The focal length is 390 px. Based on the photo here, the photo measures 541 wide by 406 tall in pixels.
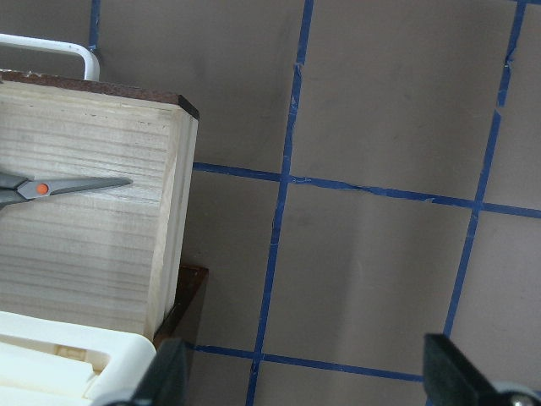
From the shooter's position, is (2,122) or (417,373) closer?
(2,122)

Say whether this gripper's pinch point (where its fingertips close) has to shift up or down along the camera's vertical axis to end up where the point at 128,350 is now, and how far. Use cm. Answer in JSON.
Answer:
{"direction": "down", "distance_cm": 4.4}

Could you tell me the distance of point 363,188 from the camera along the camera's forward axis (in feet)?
1.571

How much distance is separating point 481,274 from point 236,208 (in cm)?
32.1

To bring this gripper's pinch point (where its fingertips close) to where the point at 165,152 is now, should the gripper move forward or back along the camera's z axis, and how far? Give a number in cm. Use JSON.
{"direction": "forward", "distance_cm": 19.8}

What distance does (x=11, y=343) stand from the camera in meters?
0.262

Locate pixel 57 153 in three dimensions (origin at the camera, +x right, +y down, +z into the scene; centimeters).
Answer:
(-20.5, -4.4, 36.6)

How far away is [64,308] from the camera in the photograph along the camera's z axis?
1.265 ft

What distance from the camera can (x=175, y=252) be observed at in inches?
14.23

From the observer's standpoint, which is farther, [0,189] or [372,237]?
[372,237]

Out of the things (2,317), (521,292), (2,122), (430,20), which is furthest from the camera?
(521,292)

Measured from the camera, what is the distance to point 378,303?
1.651 ft

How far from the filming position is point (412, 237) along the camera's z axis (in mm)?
487

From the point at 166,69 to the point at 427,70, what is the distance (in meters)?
0.305

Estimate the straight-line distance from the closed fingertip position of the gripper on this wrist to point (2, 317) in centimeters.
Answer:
24.2

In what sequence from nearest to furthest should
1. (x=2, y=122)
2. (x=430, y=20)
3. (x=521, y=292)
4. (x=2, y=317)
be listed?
(x=2, y=317)
(x=2, y=122)
(x=430, y=20)
(x=521, y=292)

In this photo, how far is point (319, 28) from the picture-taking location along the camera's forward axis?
0.449 meters

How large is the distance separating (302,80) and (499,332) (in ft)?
1.342

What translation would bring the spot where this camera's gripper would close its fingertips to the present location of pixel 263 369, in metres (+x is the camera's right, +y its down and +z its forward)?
(-0.027, 0.166, 0.363)

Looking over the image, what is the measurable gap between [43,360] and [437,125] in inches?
17.58

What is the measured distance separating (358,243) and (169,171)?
0.267 m

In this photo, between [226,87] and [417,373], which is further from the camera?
[417,373]

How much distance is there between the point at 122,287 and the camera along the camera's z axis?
380 millimetres

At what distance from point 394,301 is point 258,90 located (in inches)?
12.41

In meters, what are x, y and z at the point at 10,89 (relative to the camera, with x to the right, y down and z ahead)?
(-0.221, -0.093, 0.324)

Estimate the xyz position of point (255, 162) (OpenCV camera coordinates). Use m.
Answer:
(-0.024, -0.046, 0.477)

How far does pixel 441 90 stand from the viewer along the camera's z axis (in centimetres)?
45.7
